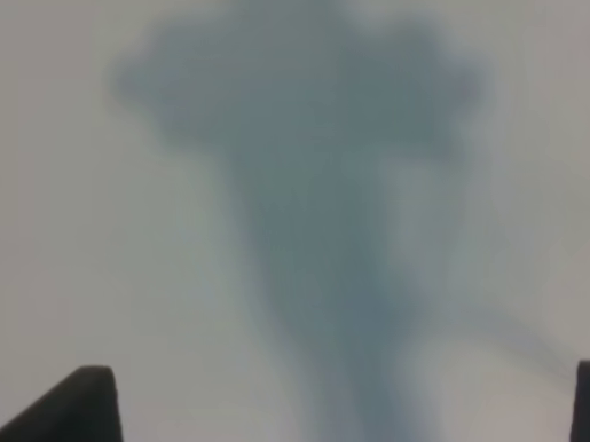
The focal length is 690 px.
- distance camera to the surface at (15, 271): 40 cm
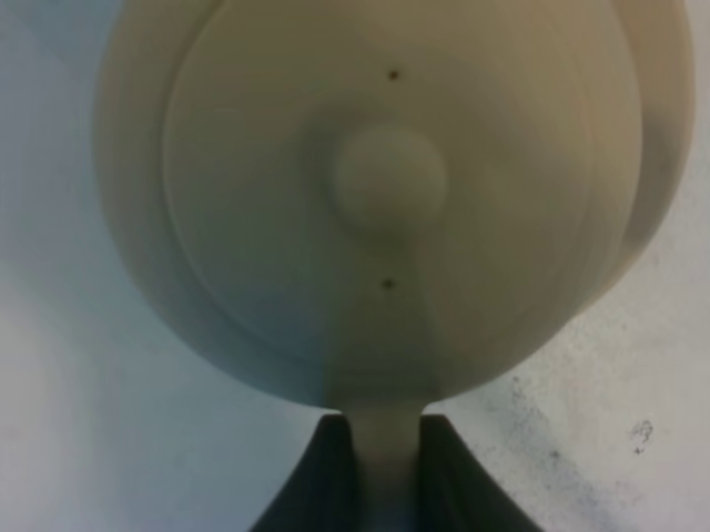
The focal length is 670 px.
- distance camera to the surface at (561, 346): 17 cm
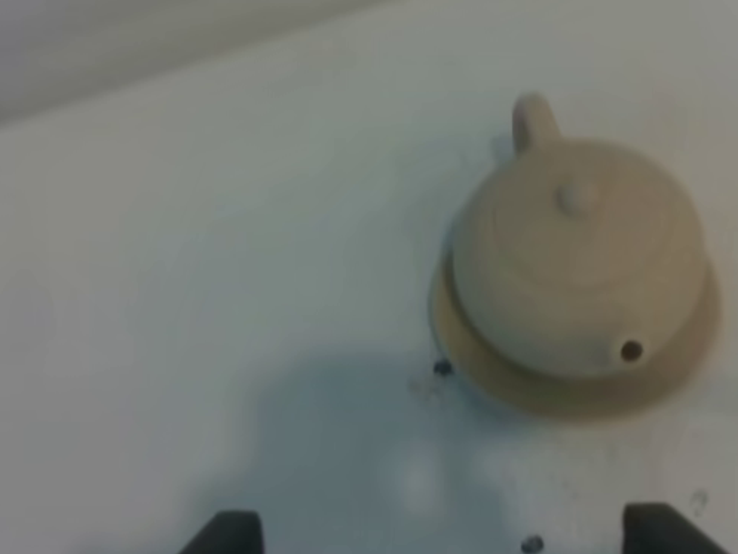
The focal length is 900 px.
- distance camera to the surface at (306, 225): 40 cm
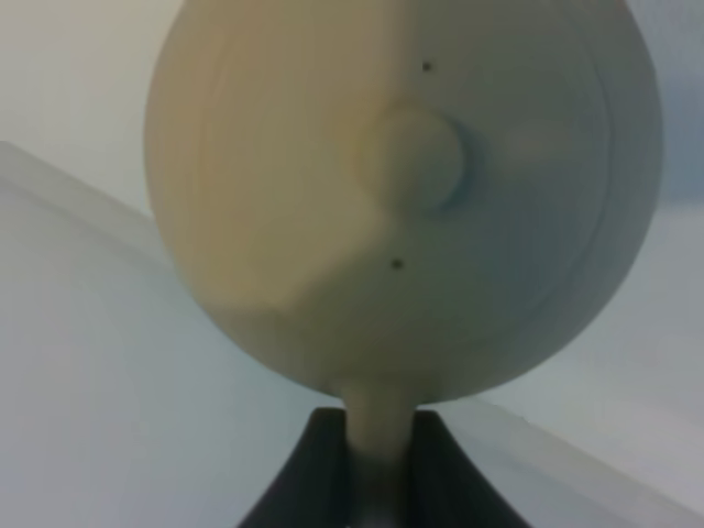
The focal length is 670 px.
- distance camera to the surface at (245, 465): 40 cm
